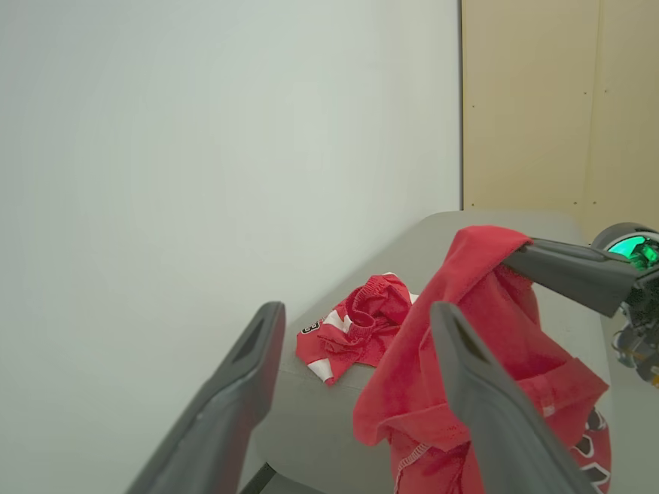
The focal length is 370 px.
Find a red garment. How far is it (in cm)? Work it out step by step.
Pixel: (346, 340)
Edges: (311, 369), (409, 294)
Size in the image = √((409 − 311)² + (369 − 294)²) = 123 px
Actual size ≈ 18.7 cm
Depth = focal length × actual size / size in the image = 370 × 18.7 / 123 = 56.3 cm
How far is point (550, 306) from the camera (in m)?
0.636
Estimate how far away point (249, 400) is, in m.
0.084
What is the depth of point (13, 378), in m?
0.383
